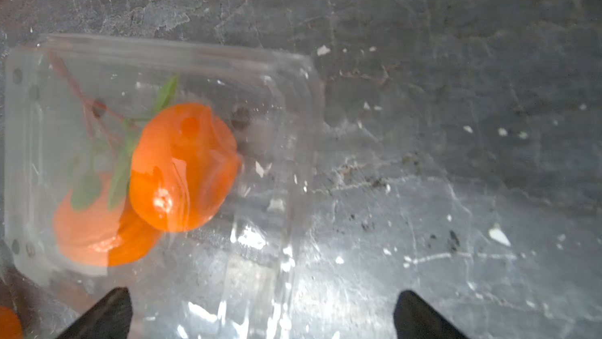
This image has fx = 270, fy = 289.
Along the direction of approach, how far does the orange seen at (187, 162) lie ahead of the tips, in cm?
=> 5.1 cm
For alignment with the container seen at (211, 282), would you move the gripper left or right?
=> Left
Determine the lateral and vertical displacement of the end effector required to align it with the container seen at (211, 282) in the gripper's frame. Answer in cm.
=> Left by 4.0 cm; down by 7.8 cm
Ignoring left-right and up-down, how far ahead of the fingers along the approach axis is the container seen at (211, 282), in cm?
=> 7.0 cm
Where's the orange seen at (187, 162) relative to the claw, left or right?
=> Left
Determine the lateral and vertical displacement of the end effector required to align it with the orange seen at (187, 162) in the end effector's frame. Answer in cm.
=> Left by 3.9 cm; up by 2.4 cm
